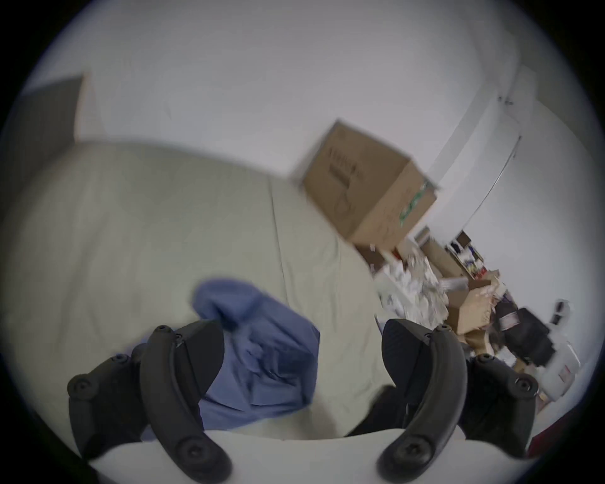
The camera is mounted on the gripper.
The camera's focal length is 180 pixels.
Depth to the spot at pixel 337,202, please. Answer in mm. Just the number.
926
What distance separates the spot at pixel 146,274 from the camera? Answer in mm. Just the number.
263
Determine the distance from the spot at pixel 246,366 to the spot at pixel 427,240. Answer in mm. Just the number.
1790
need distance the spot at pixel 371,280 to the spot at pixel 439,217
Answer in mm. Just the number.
2468
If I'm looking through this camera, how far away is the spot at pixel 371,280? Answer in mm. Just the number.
720
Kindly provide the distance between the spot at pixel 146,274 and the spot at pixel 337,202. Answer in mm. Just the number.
872
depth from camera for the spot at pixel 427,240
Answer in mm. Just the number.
1458
